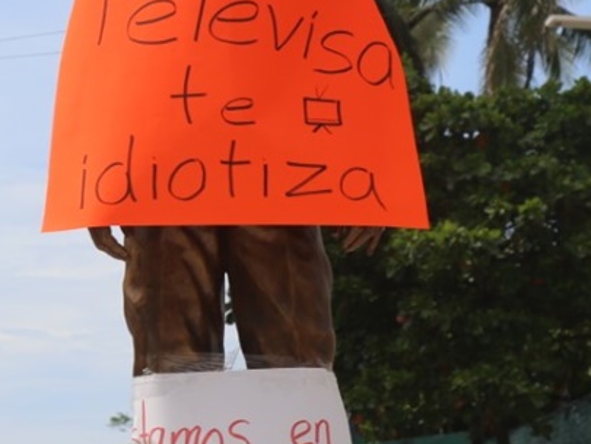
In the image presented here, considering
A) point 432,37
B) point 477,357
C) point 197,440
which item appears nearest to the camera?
point 197,440

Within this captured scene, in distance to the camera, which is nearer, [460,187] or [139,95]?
[139,95]

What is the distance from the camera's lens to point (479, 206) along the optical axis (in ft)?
118

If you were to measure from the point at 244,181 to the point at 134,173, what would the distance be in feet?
0.85

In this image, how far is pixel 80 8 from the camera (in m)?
6.79

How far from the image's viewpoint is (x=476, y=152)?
119 feet

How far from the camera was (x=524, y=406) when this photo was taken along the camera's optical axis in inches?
1416

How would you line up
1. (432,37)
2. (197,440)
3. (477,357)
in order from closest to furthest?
1. (197,440)
2. (477,357)
3. (432,37)

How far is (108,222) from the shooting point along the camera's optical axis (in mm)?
6589

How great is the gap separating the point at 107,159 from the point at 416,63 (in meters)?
34.1

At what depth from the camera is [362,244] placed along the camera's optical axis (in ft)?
22.4

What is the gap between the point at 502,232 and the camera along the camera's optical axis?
3558 cm

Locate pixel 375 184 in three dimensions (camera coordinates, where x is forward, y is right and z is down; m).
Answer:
(6.67, 0.19, -0.09)

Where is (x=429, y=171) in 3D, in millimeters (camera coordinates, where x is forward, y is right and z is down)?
(36291, 1753, -657)

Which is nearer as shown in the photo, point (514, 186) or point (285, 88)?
point (285, 88)

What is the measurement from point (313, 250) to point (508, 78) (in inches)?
1463

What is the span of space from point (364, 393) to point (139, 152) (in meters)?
29.5

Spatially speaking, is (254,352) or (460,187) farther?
(460,187)

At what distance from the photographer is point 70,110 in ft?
22.0

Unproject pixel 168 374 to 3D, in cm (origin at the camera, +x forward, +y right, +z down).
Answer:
(658, -30, 36)

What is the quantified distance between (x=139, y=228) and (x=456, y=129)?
2995 centimetres

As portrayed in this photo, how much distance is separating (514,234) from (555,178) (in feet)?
2.95

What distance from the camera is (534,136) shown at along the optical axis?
36702 millimetres
